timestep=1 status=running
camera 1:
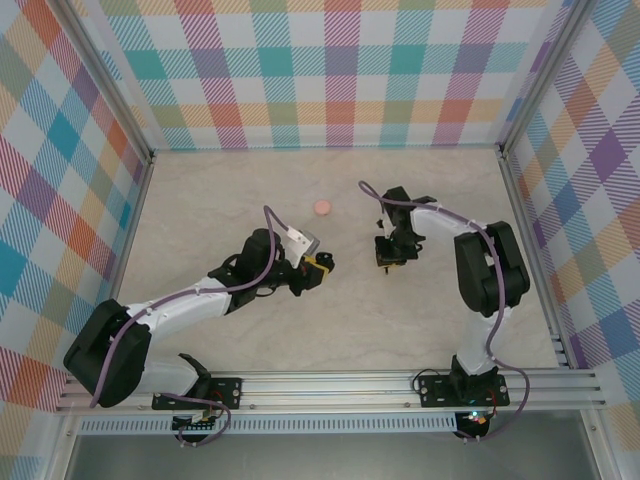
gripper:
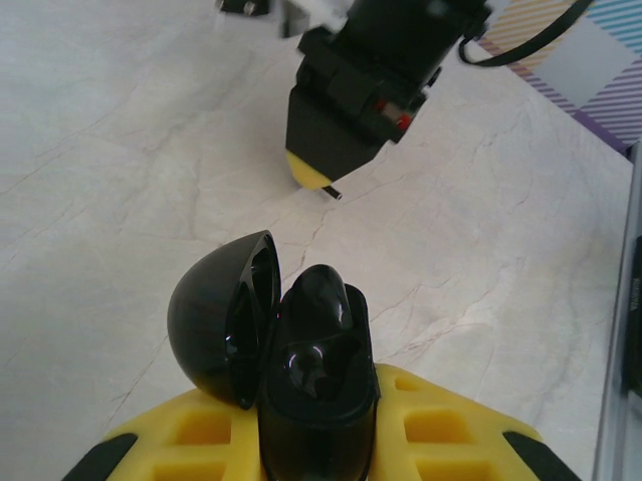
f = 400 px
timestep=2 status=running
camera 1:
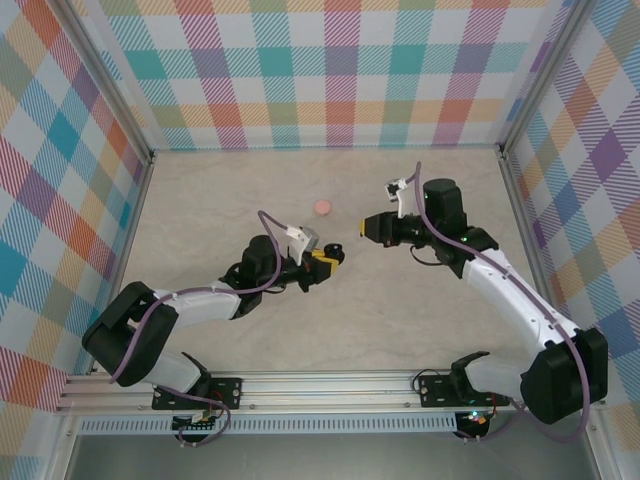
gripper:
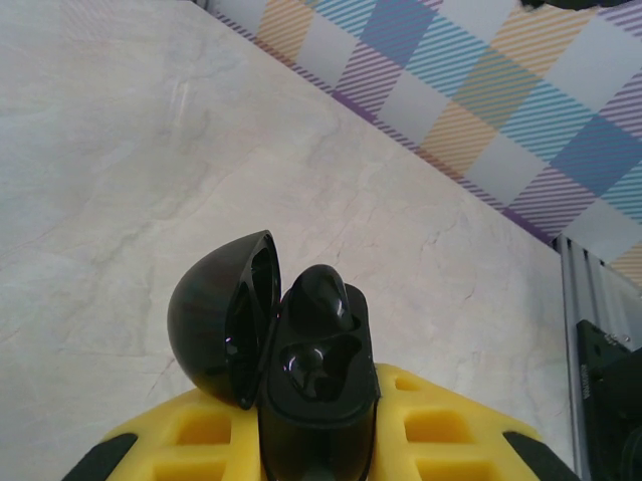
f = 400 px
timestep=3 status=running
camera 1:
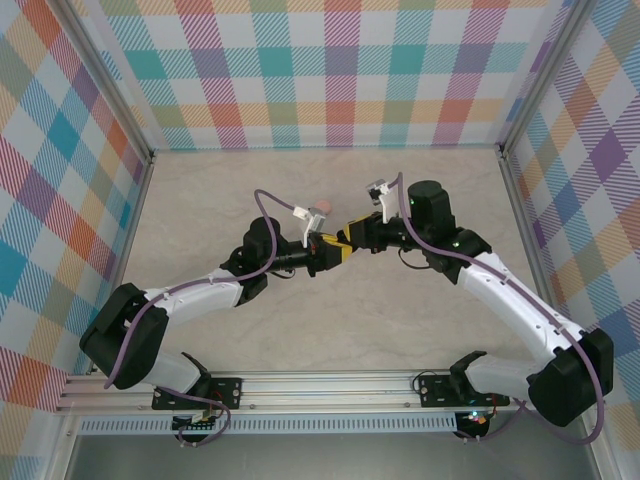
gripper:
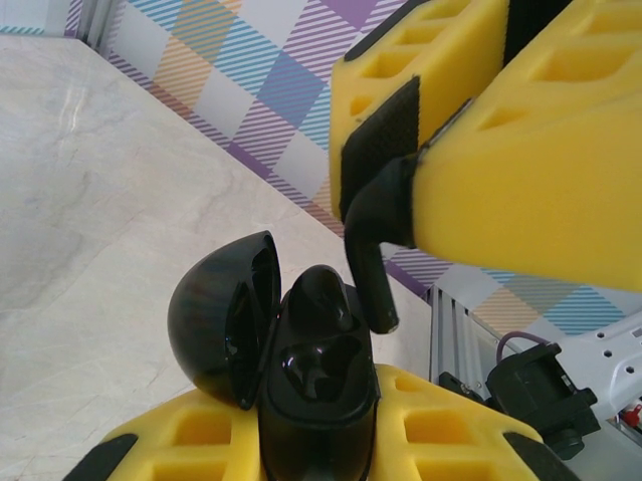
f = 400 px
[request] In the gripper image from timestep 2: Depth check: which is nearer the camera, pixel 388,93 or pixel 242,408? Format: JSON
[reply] {"answer": "pixel 242,408"}
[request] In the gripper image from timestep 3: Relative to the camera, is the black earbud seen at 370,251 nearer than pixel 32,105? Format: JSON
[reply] {"answer": true}
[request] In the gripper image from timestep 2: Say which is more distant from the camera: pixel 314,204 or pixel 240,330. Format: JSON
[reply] {"answer": "pixel 314,204"}
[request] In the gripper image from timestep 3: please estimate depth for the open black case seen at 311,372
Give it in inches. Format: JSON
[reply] {"answer_in": 3}
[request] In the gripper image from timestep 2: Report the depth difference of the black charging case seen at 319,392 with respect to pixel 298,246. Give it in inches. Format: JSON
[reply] {"answer_in": -11}
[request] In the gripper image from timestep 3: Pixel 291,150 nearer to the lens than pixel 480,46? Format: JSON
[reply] {"answer": false}
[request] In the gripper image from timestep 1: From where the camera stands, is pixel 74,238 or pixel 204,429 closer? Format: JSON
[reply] {"answer": "pixel 204,429"}
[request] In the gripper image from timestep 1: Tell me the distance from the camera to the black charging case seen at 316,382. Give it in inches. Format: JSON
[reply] {"answer_in": 3}
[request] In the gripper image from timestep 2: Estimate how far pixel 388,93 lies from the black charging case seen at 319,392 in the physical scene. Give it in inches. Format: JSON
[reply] {"answer_in": 26}
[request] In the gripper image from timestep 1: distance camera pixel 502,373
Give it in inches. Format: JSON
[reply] {"answer_in": 11}
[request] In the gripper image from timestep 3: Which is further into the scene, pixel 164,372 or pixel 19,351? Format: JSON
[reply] {"answer": "pixel 164,372"}
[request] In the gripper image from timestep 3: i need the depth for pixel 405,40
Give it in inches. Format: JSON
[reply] {"answer_in": 3}
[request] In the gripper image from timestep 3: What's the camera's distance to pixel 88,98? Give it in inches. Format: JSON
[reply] {"answer_in": 20}
